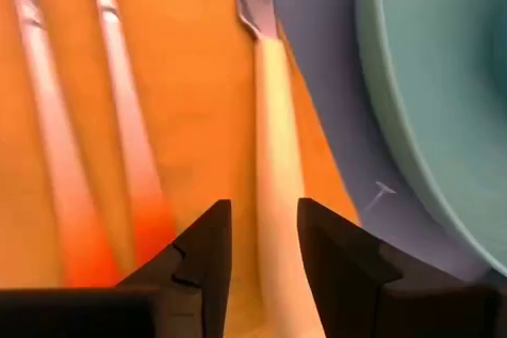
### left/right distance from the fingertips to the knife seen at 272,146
Right 0.5 cm

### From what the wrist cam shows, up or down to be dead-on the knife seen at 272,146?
Up

